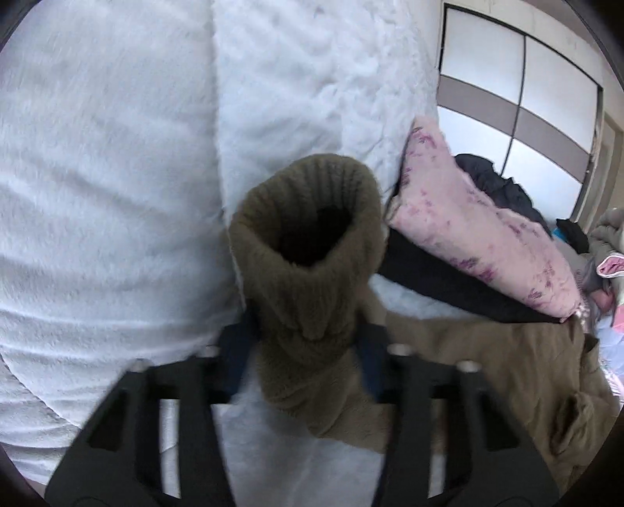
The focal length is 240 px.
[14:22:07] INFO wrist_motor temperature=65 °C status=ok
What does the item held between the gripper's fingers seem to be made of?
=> Soft, fuzzy fleece-like fabric
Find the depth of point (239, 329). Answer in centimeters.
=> 9.5 cm
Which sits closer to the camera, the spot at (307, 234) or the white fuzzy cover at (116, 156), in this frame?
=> The white fuzzy cover
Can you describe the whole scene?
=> A two-fingered black gripper is at a brown fuzzy garment lying on a white, quilted-looking cover. Behind it are a patterned pillow, some dark fabric and a pile of other cloth items. In the background there is a tall unit with white panels and a grey band across them.
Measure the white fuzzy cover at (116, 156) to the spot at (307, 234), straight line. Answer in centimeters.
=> 10.2 cm
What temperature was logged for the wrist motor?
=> 65 °C
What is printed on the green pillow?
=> The pillow is pink rather than green, and it has a darker pink floral print.
